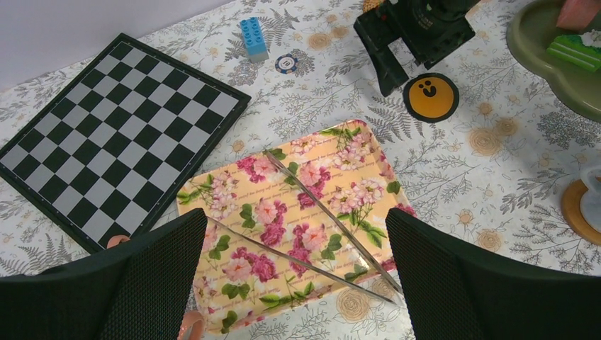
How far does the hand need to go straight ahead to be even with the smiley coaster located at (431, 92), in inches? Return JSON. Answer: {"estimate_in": 12.4}
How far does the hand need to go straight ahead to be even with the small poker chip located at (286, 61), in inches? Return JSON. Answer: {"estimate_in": 15.9}
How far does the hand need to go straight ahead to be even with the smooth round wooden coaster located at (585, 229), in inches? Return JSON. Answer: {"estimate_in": 4.0}
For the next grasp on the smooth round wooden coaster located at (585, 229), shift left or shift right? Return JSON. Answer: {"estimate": "right"}
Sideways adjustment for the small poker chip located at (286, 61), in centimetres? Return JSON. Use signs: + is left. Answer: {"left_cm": 2.5}
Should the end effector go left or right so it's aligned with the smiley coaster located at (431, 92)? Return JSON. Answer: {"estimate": "right"}
